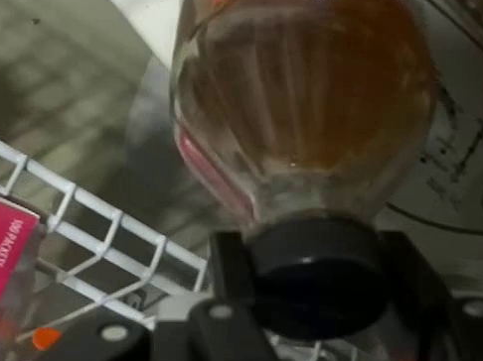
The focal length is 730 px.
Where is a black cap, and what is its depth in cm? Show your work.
Position in the image: (315, 252)
Opposite edges: (312, 217), (326, 338)
Size in pixels = sqrt((326 - 312)**2 + (338 - 217)**2) = 122 px
Real size ~ 2.7 cm
Distance = focal length * real size / size in pixels = 730 * 2.7 / 122 = 16.2 cm
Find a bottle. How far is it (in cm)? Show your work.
Position in the image: (301, 63)
Opposite edges: (174, 54), (431, 63)
Size in pixels = sqrt((431 - 174)**2 + (63 - 54)**2) = 257 px
Real size ~ 7.0 cm
Distance = focal length * real size / size in pixels = 730 * 7.0 / 257 = 19.9 cm
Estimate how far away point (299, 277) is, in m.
0.152
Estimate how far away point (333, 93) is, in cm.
18.4
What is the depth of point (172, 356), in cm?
12.1
